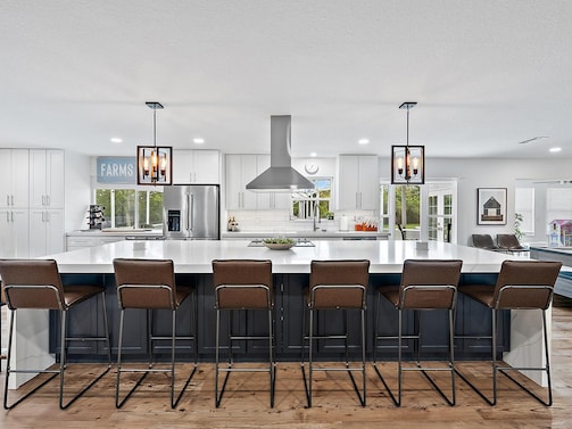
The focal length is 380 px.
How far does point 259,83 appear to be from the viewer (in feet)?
10.3

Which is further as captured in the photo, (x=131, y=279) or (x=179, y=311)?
(x=179, y=311)

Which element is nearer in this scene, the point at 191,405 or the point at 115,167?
the point at 191,405

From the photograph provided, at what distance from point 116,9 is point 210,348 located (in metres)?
2.43

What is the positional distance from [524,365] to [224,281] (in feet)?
7.93

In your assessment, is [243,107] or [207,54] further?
[243,107]

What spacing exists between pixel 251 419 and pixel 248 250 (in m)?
1.51

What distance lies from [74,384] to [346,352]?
2.05 meters

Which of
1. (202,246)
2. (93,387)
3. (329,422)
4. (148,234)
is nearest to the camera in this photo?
(329,422)

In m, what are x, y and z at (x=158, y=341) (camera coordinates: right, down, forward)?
(-1.03, 1.03, 3.01)

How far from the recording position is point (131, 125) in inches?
182

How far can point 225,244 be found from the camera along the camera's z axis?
4086mm

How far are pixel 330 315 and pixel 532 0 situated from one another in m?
2.37

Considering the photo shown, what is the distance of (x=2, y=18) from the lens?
2070mm

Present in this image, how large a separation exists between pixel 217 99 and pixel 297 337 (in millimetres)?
2270

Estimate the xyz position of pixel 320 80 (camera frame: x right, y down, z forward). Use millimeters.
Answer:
(272, -1078, 3048)

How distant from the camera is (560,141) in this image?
566cm

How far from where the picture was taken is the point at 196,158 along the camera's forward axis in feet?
21.5

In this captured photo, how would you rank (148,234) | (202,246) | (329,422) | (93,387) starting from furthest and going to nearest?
(148,234) → (202,246) → (93,387) → (329,422)

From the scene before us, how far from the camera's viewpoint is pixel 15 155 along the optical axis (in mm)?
6291

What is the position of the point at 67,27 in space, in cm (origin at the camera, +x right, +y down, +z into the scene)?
(-126, -108, 217)

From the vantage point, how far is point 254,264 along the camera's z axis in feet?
7.97

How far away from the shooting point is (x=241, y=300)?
8.12ft
